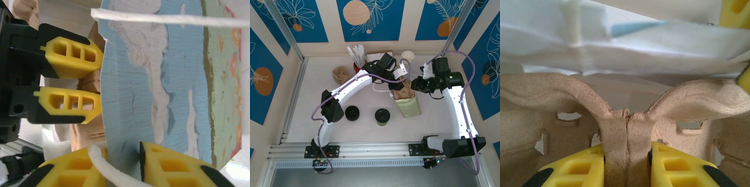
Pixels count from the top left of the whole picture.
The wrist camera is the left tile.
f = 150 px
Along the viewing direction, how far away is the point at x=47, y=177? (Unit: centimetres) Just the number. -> 5.6
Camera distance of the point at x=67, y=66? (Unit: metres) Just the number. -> 0.122
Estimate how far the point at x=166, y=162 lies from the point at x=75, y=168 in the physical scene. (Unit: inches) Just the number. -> 1.7
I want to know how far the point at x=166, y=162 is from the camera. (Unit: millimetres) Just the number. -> 71
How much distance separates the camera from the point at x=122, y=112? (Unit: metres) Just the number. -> 0.092
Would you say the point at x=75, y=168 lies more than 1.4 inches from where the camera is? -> Yes
